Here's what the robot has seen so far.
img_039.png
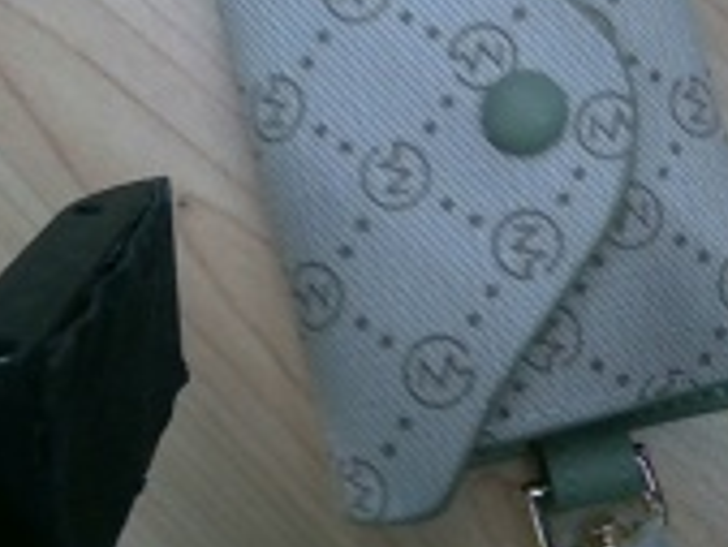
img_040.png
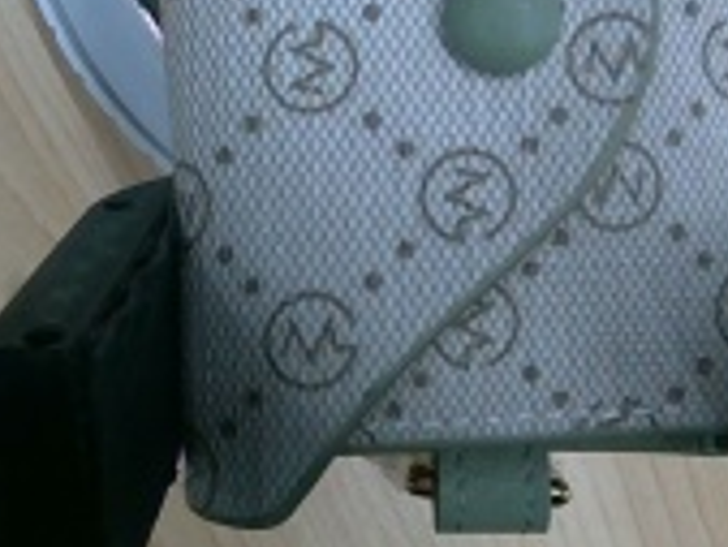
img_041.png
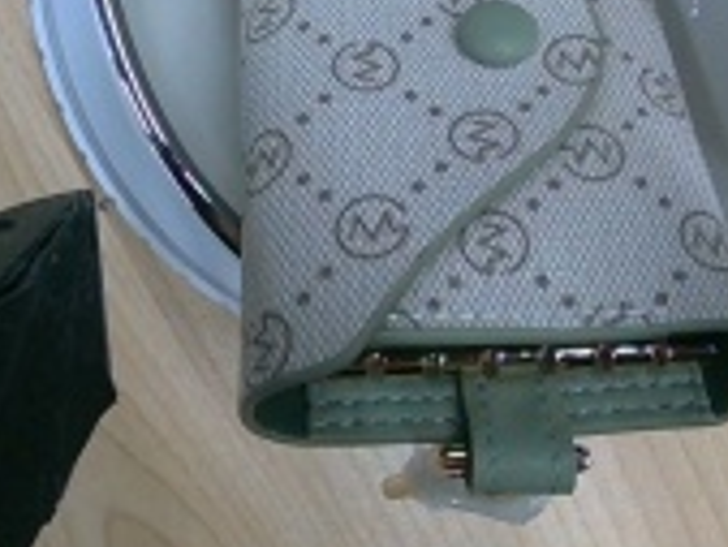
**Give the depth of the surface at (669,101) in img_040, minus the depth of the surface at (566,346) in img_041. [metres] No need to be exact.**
-0.03 meters.

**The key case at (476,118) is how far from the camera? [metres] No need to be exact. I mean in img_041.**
About 0.11 meters.

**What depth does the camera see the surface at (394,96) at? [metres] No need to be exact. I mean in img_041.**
About 0.11 meters.

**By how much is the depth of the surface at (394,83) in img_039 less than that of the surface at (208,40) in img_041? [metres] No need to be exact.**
0.02 meters.

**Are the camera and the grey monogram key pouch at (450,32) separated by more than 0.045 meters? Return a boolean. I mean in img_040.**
True

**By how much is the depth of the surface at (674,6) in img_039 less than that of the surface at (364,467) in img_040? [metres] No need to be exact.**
0.11 meters.

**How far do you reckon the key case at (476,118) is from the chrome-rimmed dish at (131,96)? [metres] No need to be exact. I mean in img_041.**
About 0.04 meters.

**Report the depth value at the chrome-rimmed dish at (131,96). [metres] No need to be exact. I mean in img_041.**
About 0.12 meters.

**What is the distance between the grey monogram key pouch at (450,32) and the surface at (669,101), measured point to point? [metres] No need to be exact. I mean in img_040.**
About 0.02 meters.

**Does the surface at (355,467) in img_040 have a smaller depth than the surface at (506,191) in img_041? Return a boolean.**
False

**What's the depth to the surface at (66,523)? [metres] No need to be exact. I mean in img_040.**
About 0.07 meters.

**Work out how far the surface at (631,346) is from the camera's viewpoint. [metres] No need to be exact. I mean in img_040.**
About 0.09 meters.

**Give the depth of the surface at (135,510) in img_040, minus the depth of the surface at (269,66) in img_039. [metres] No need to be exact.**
-0.04 meters.

